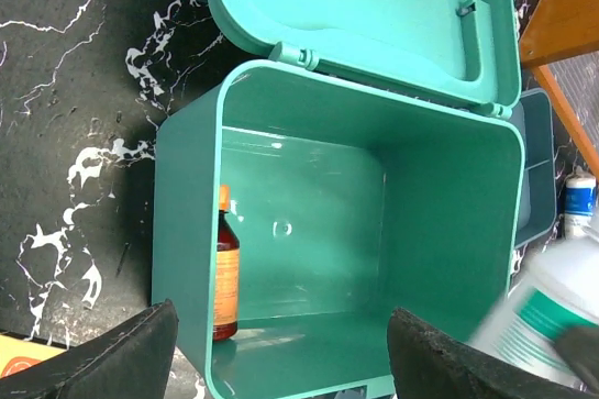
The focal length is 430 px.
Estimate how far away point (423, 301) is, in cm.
34.6
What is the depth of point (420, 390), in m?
0.111
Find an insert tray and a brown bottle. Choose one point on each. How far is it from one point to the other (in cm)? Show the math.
Insert tray: at (534, 180), depth: about 48.7 cm
Brown bottle: at (224, 269), depth: about 27.0 cm
Gap in the image plane: about 33.7 cm
Depth gap = 48.7 - 27.0 = 21.7 cm
Distance = sqrt(gap in the image plane^2 + depth gap^2) = sqrt(33.7^2 + 21.7^2) = 40.1 cm
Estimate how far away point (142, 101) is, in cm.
27.4
